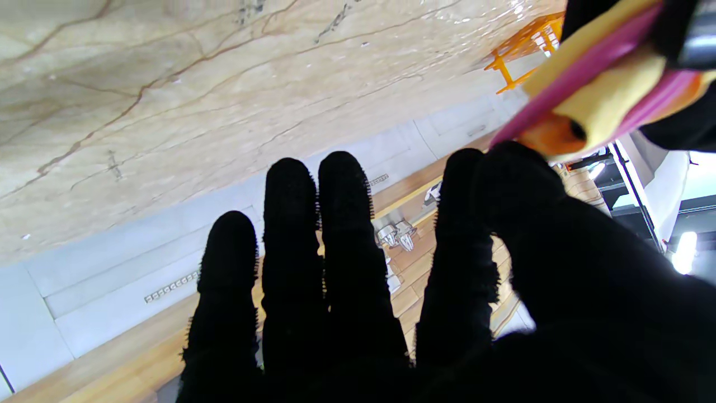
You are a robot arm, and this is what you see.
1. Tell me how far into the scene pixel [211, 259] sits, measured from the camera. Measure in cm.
11.2 cm
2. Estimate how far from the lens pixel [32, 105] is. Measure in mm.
126 mm
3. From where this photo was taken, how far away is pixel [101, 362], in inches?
13.3 in
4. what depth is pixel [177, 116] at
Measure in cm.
18.9 cm
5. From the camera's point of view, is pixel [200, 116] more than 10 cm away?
yes
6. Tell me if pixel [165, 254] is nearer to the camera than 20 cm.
no
